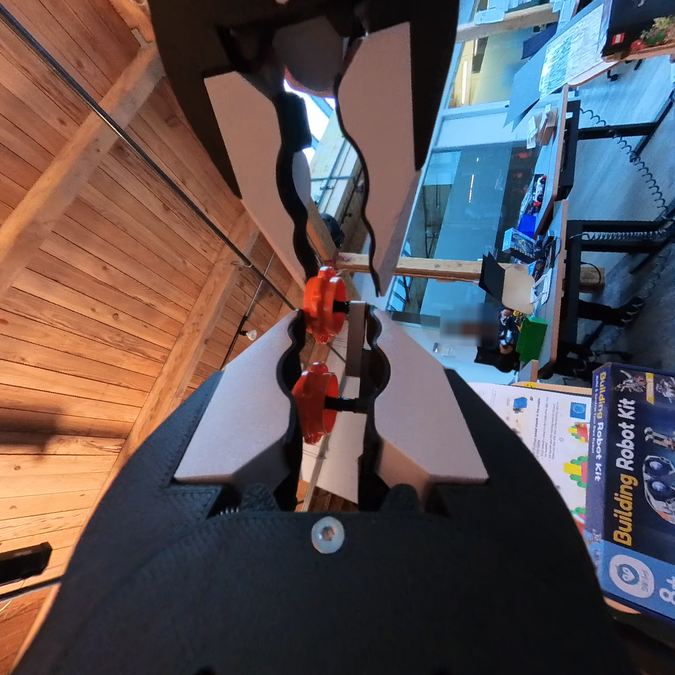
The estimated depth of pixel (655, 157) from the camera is 2.3 metres.
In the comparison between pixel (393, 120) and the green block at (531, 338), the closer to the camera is pixel (393, 120).
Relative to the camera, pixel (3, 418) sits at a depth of 1.6 metres.
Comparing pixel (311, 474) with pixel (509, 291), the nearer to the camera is pixel (509, 291).
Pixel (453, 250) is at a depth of 4.9 metres.
